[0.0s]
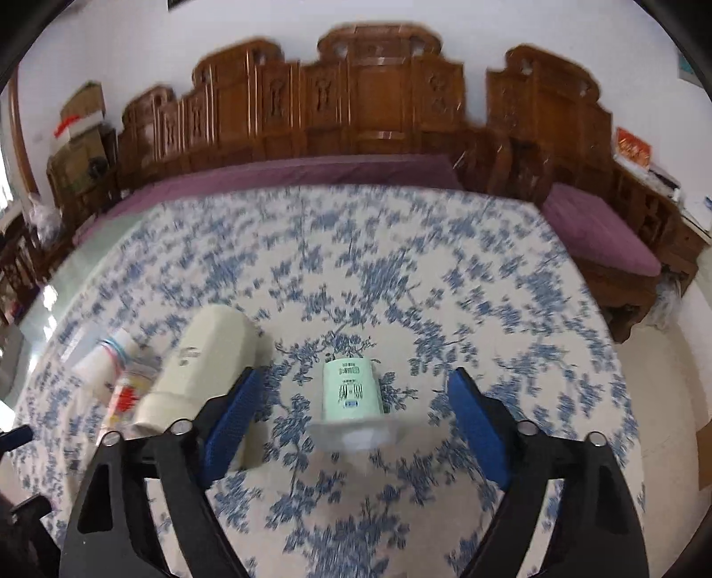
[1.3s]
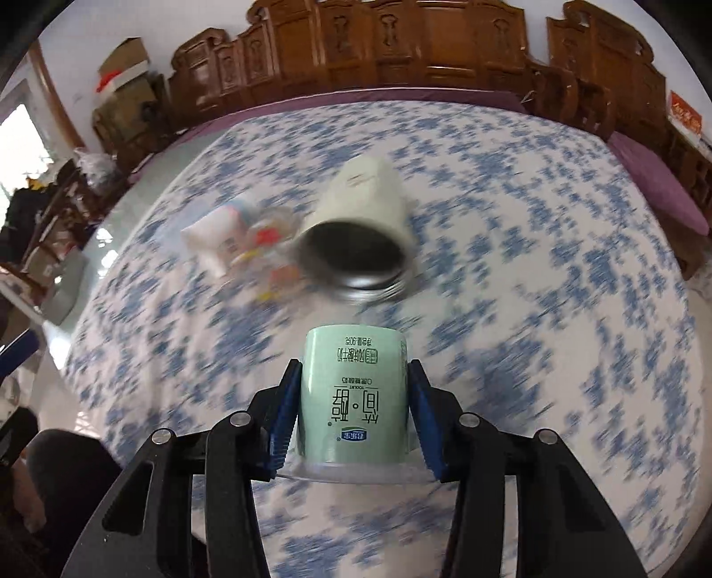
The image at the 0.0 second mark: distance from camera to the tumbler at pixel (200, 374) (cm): 18.2
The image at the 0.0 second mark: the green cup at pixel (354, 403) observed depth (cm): 19.3
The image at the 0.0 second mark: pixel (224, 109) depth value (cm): 101.2
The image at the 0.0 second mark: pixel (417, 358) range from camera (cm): 27.3
